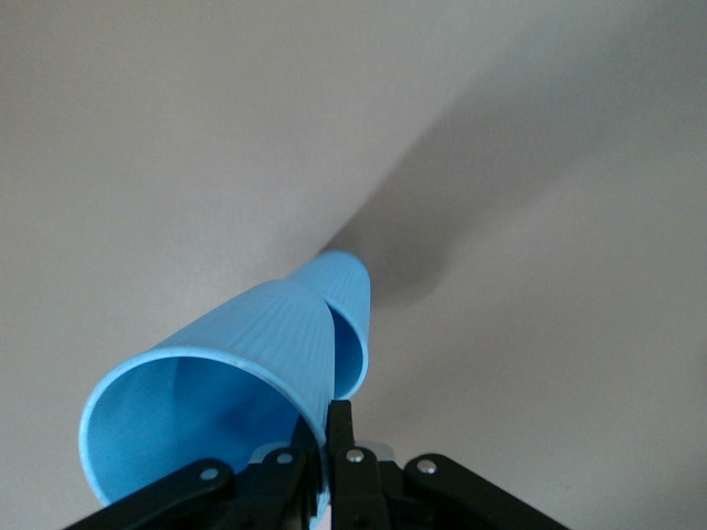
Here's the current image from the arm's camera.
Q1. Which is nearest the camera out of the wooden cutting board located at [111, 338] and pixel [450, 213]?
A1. No wooden cutting board in this image

